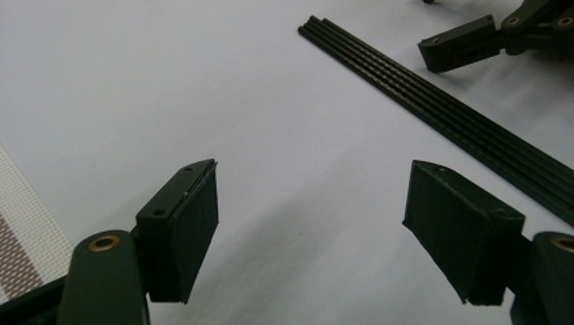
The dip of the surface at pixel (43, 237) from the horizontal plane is 0°.
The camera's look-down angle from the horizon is 60°.
